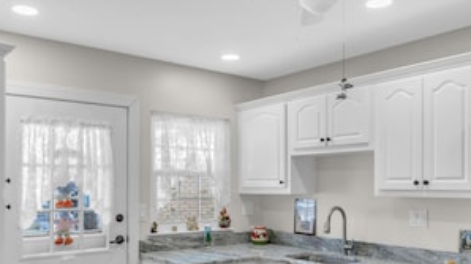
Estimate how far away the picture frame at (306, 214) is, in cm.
416.4
